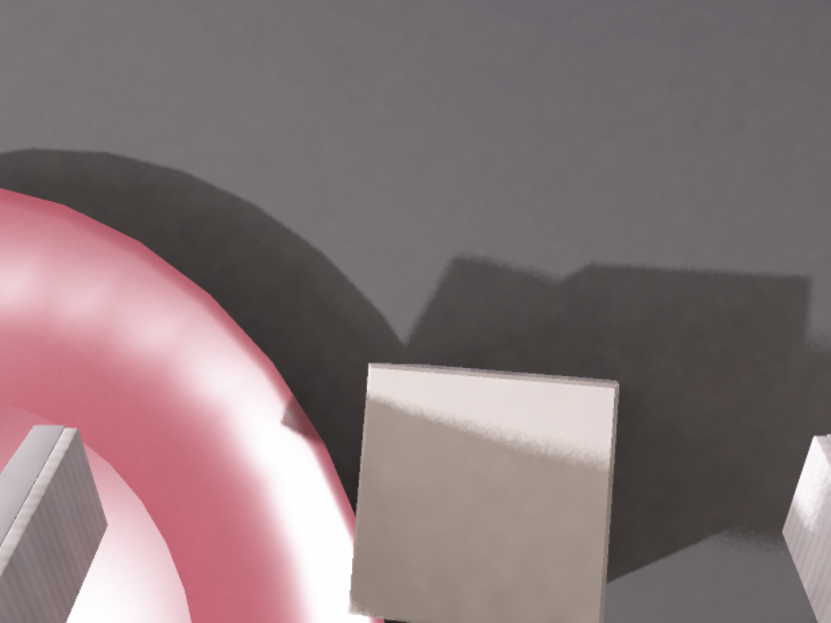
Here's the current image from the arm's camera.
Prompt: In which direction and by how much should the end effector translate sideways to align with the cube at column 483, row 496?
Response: right 0.6 cm

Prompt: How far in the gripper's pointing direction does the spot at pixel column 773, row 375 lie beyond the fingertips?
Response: 3.4 cm

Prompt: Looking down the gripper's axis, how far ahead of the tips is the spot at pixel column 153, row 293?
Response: 4.5 cm

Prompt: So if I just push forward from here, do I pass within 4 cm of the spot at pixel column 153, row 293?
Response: no

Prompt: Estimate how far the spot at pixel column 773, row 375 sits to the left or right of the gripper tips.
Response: right 5.9 cm

